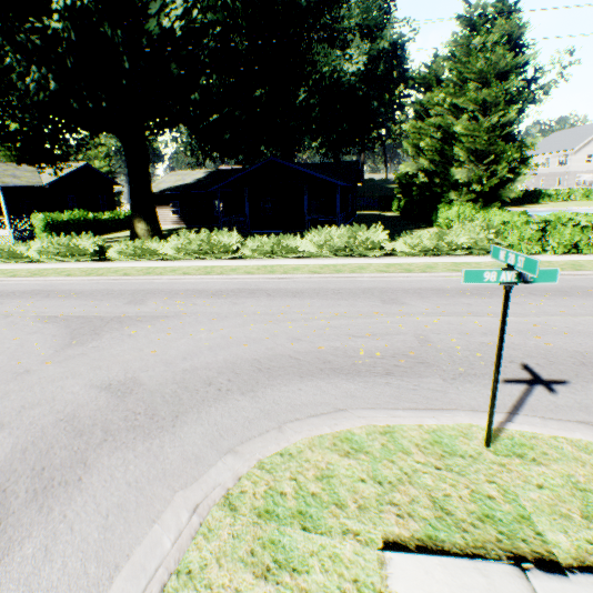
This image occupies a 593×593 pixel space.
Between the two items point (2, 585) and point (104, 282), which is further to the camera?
point (104, 282)

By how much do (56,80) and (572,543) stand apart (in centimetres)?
2023

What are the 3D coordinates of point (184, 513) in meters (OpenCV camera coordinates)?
(-1.20, 2.31, 3.81)

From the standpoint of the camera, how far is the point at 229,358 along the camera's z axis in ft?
23.9

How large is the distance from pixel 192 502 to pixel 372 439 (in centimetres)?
234

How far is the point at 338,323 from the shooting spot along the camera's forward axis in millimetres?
9031

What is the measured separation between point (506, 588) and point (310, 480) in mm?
1915

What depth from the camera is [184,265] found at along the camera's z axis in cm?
1619

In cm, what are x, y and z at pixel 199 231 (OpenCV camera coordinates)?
(-888, -591, 3163)

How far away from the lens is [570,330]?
8341 mm

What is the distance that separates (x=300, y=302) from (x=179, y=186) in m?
29.8

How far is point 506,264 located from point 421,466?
2.53m

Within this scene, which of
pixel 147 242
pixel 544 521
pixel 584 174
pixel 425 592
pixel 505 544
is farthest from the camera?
pixel 584 174

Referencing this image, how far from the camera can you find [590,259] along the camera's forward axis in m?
15.1

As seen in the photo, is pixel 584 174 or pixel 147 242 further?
pixel 584 174

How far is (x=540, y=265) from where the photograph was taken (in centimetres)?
1416

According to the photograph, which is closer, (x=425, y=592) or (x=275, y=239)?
(x=425, y=592)

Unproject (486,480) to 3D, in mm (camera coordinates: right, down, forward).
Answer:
(2109, 2044, 4136)

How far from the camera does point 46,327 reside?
9258 mm

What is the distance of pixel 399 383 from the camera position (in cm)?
631

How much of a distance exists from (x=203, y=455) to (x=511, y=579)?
3.36 m

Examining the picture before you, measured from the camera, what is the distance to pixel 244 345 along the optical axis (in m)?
7.84

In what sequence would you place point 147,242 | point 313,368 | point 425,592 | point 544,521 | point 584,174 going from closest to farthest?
point 425,592, point 544,521, point 313,368, point 147,242, point 584,174
